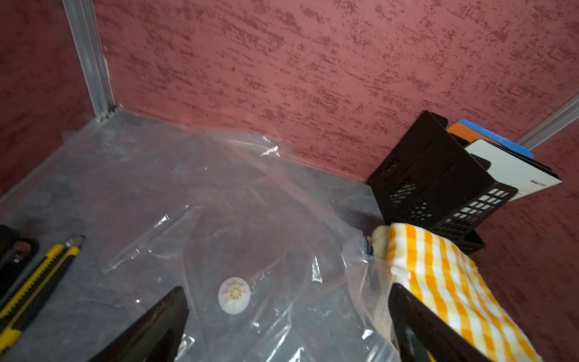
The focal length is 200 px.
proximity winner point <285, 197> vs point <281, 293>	point <281, 293>
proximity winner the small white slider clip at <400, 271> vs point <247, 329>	point <247, 329>
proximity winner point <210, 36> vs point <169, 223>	point <169, 223>
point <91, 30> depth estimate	17 inches
